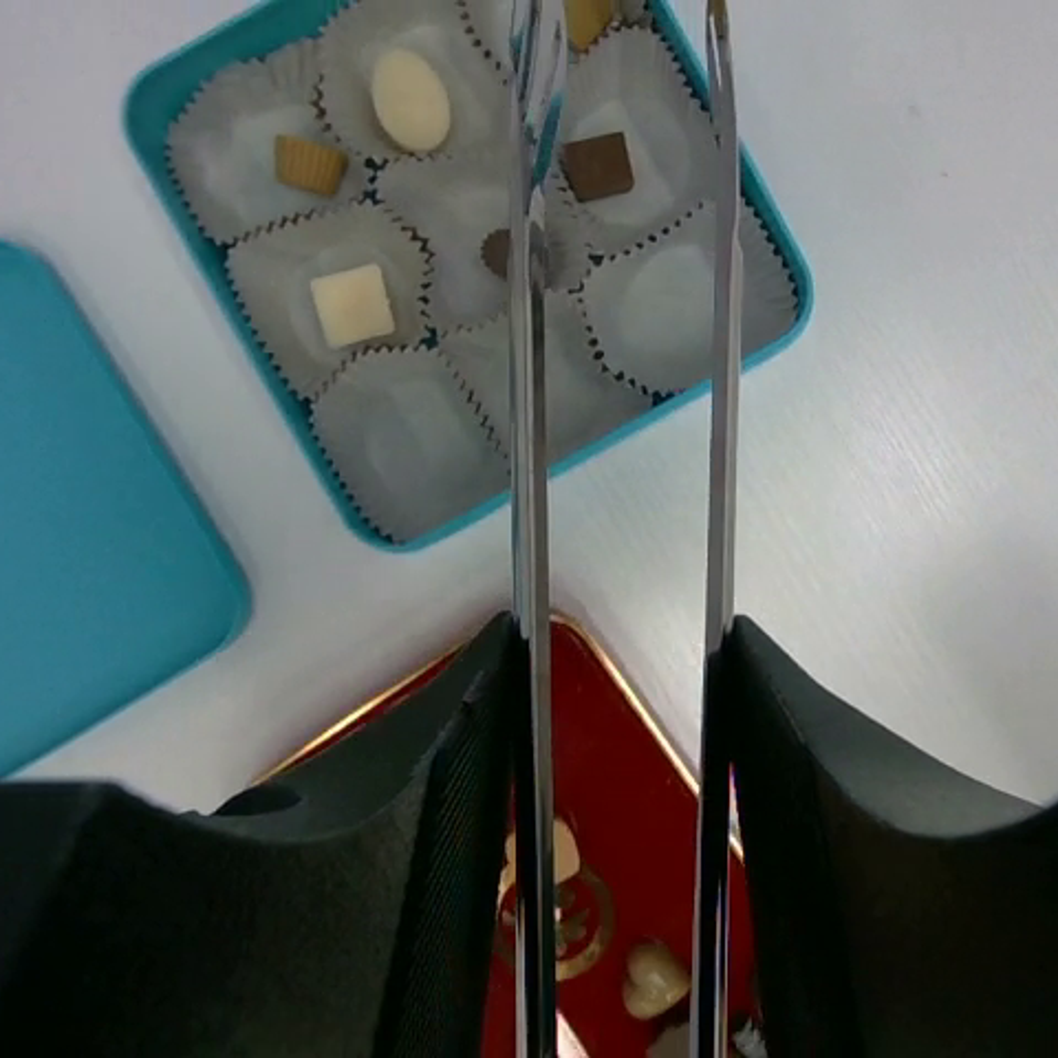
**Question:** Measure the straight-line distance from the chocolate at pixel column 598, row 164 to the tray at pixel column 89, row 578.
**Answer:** around 264 millimeters

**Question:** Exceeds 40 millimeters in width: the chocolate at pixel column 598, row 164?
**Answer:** no

